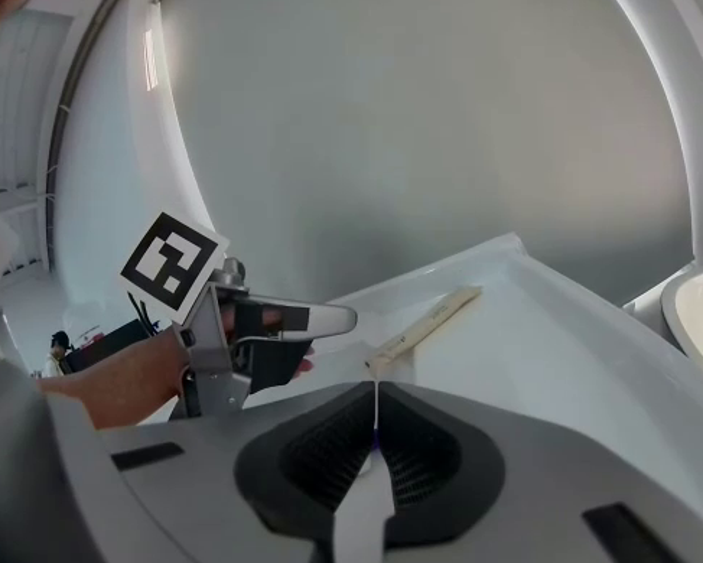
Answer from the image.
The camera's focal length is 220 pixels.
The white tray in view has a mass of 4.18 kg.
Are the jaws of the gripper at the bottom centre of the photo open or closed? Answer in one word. Closed
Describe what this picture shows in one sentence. A gripper's view of a white tray holding a slim beige item, with a person's hand working a second gripper device on the left.
Tell me how far into the scene point (376, 305) sits, measured from the camera. In centimetres, please. A rough figure will do. The camera is 43 cm from point (376, 305).
Does the camera see the box @ (426, 325) from a shorter distance than point (322, 114)? Yes
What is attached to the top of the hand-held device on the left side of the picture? A black-and-white square marker
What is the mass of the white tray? The white tray has a mass of 4.18 kg.
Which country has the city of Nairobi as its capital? Nairobi is the capital of Kenya.
